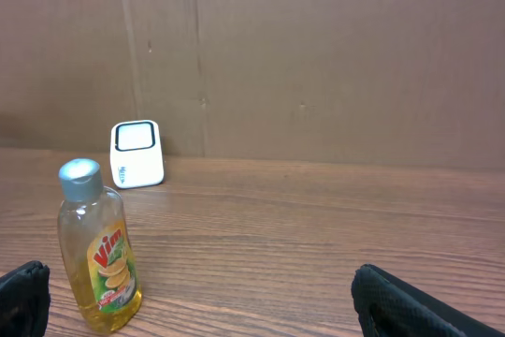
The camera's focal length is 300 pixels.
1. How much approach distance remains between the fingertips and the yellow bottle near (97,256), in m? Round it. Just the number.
0.13
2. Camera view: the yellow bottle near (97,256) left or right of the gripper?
left
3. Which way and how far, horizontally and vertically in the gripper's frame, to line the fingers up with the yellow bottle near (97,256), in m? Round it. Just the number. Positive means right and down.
-0.09, 0.10
